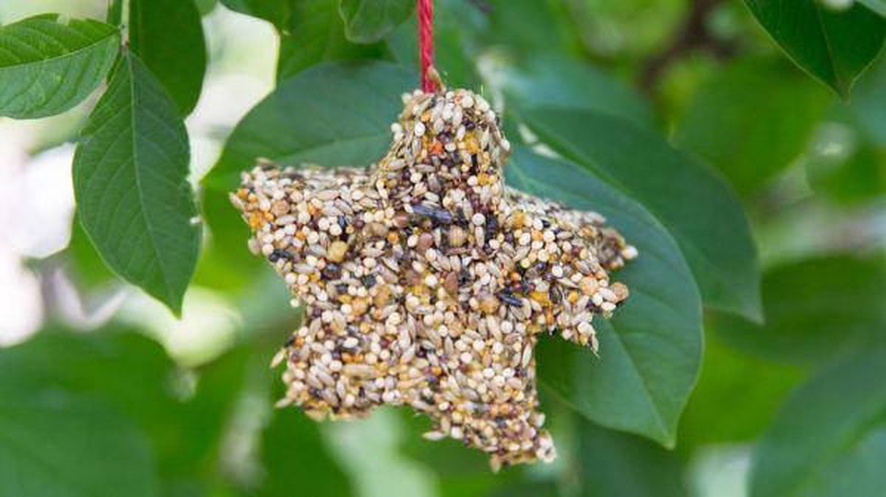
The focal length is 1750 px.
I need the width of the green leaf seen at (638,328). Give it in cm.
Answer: 3.7 cm
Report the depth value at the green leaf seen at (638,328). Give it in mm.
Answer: 398 mm
